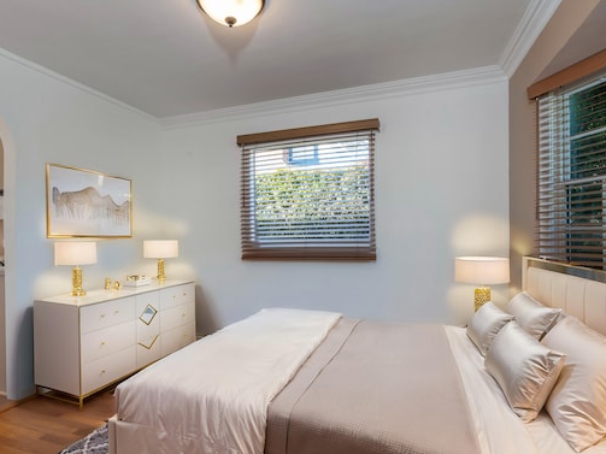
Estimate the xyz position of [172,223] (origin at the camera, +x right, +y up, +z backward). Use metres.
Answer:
(-1.60, 0.04, -4.15)

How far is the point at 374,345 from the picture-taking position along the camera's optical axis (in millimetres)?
2192

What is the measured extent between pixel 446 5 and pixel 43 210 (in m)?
3.35

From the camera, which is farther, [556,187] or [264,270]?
[264,270]

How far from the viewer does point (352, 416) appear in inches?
54.3

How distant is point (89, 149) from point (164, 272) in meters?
1.52

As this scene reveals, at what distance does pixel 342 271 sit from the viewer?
11.5 ft

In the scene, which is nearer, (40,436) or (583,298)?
(583,298)

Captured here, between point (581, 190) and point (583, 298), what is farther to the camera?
point (581, 190)

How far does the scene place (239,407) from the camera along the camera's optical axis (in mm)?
1462

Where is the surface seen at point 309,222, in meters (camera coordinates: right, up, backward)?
(0.05, 0.05, -3.62)

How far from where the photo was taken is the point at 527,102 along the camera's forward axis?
2706 millimetres

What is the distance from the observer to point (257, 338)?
222 cm

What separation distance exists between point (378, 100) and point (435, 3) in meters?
1.23

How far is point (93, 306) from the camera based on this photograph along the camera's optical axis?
2601 millimetres

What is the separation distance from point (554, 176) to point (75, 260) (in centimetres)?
356

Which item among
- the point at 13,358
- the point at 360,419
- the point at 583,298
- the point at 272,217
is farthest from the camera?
the point at 272,217

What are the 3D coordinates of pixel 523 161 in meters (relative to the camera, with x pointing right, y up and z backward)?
(1.68, 0.50, -2.79)

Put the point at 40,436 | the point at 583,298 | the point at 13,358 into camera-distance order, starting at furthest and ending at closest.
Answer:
the point at 13,358 > the point at 40,436 > the point at 583,298

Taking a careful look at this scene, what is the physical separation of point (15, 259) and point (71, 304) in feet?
1.92

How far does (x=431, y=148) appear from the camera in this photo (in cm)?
329

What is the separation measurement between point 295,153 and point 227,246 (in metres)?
1.29

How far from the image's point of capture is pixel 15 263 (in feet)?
8.39
